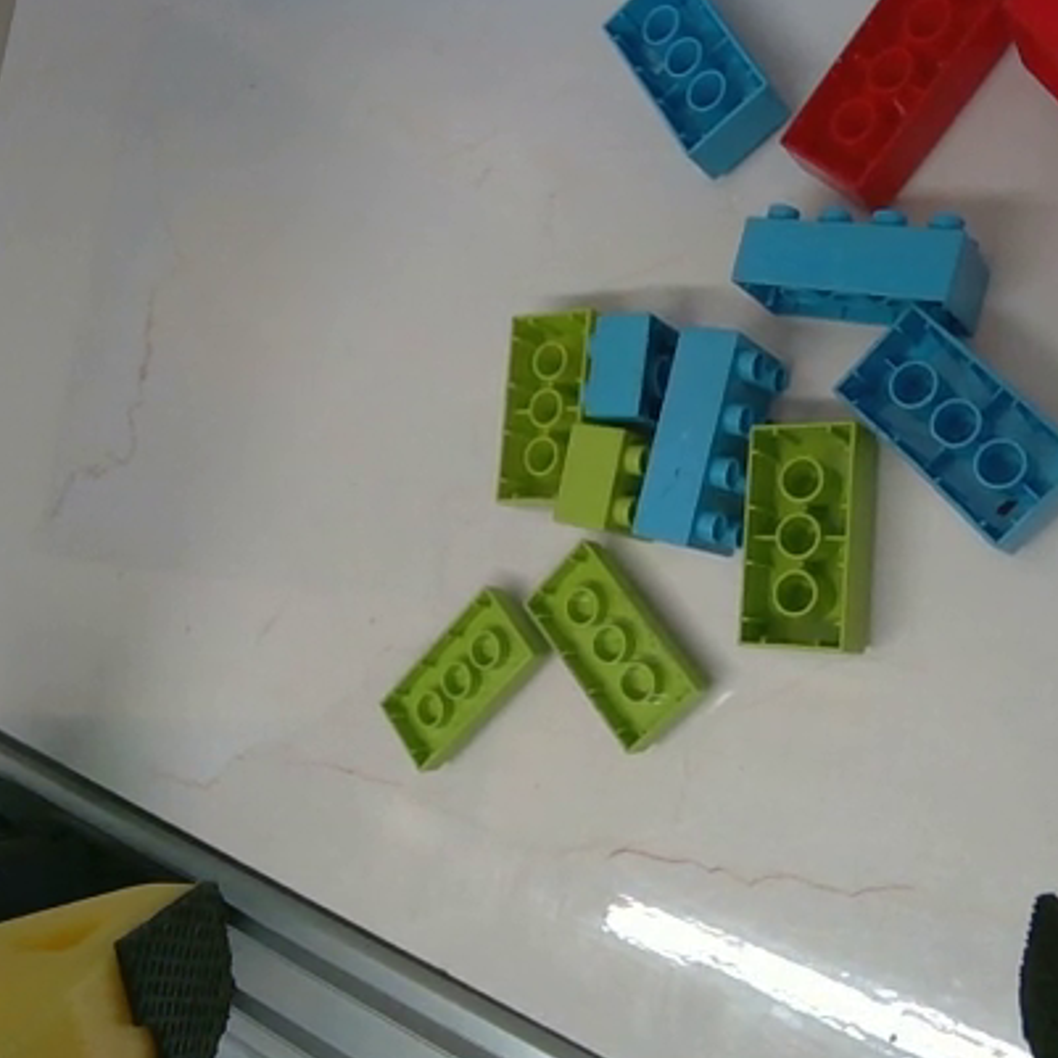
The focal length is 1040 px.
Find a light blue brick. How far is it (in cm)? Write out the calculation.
Location: (726, 383)
Opposite edges: (686, 545), (740, 333)
Apparent span = sqrt((740 - 686)^2 + (545 - 333)^2) = 219 px
True span ≈ 6.2 cm
Distance from the camera = focal length * true span / apparent span = 1040 * 6.2 / 219 = 29.4 cm
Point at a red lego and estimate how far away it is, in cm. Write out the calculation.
Location: (930, 40)
Opposite edges: (853, 39), (956, 113)
Apparent span = sqrt((956 - 853)^2 + (113 - 39)^2) = 127 px
True span ≈ 3.7 cm
Distance from the camera = focal length * true span / apparent span = 1040 * 3.7 / 127 = 30.3 cm
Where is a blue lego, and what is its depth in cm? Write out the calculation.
Location: (718, 106)
Opposite edges: (651, 100), (734, 39)
Apparent span = sqrt((734 - 651)^2 + (100 - 39)^2) = 103 px
True span ≈ 3.1 cm
Distance from the camera = focal length * true span / apparent span = 1040 * 3.1 / 103 = 31.3 cm
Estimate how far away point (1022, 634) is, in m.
0.276
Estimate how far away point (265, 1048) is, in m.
0.412
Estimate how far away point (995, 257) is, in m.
0.290
